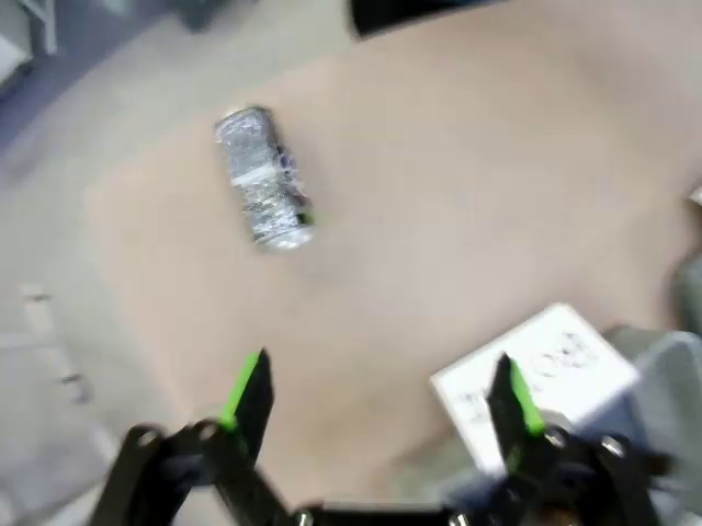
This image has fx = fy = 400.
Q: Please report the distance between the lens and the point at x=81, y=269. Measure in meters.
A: Depth: 1.266 m.
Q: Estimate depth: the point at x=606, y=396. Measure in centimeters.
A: The camera is 22.7 cm from the point at x=606, y=396.
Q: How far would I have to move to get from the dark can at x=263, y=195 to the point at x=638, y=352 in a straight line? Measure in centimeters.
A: Somewhere around 31.4 cm.
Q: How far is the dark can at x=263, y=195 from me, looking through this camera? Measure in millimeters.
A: The depth is 291 mm.
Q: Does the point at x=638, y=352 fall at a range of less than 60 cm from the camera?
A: Yes
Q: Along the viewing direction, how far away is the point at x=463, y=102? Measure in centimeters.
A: Its depth is about 34.1 cm.
